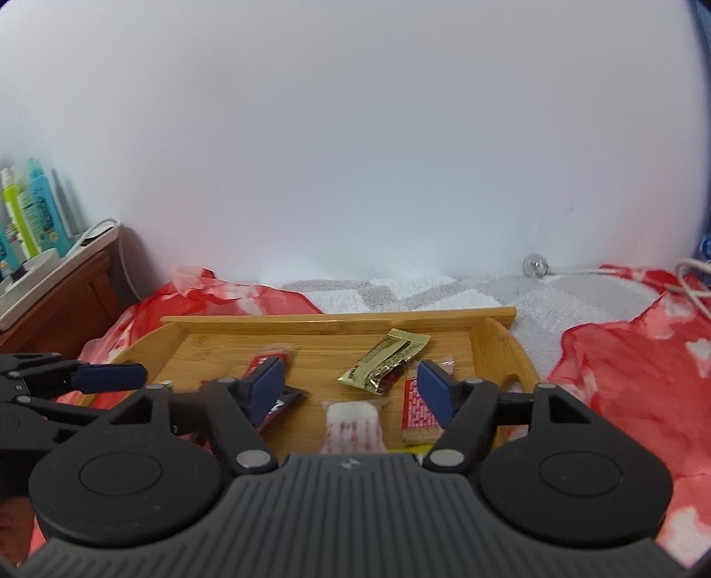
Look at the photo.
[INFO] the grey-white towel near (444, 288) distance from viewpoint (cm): 41.8
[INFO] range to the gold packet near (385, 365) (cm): 25.1
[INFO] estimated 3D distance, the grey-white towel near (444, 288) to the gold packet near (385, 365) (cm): 20.0
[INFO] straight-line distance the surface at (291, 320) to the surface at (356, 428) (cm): 15.1
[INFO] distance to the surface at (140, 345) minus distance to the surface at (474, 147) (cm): -5.8
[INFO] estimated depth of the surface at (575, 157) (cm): 32.7
